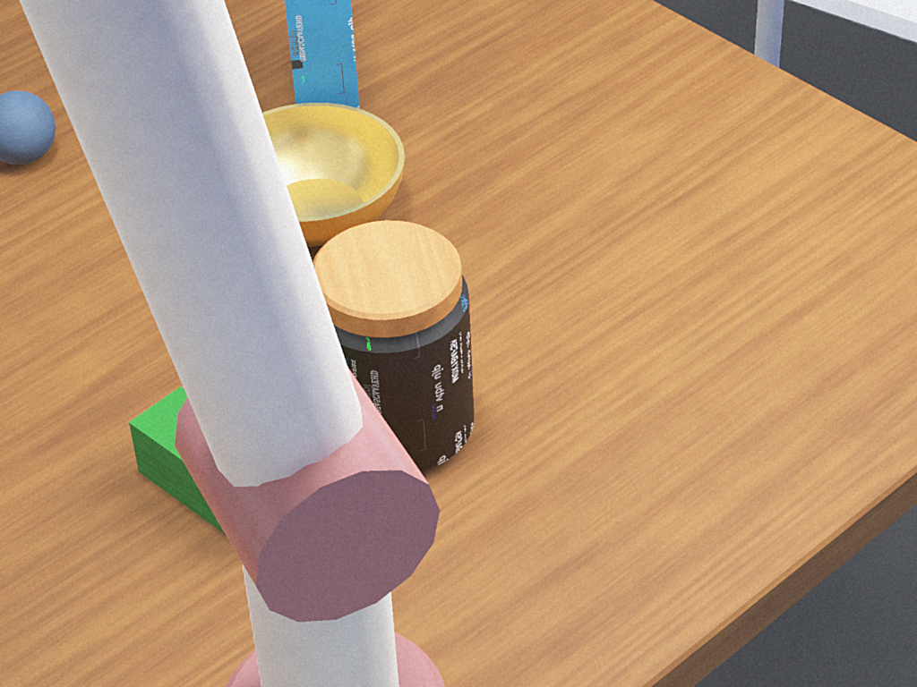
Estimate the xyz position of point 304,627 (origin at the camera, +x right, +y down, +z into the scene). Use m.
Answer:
(-0.060, 0.111, 0.842)

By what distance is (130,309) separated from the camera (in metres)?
1.164

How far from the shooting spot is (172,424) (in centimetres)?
104.8

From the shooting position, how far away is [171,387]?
111.8 cm

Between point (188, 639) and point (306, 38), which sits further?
point (306, 38)

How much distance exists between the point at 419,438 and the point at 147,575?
145mm

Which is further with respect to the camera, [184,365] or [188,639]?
[188,639]

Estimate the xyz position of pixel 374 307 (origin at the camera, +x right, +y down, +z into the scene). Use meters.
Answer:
(-0.039, -0.017, 0.996)

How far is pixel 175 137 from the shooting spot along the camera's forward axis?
26.05 inches

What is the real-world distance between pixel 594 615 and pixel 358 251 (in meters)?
0.204

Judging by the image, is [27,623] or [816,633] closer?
[27,623]

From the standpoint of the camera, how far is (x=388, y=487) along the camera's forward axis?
31.02 inches

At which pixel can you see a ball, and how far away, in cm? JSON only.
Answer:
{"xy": [24, 127], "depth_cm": 123.1}

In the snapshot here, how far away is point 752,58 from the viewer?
1.312 meters

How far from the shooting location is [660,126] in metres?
1.266

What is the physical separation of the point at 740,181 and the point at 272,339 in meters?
0.549

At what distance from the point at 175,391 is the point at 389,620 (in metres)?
0.236

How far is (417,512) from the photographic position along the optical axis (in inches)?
31.66
